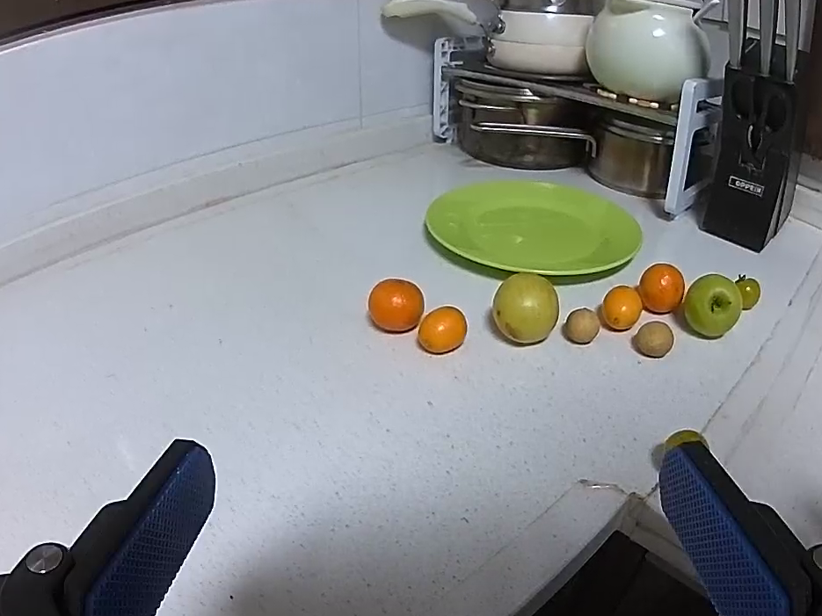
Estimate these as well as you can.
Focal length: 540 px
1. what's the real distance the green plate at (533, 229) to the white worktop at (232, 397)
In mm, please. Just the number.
352
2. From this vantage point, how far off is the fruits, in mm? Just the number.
381
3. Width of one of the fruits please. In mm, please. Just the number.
49
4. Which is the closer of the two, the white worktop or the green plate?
white worktop
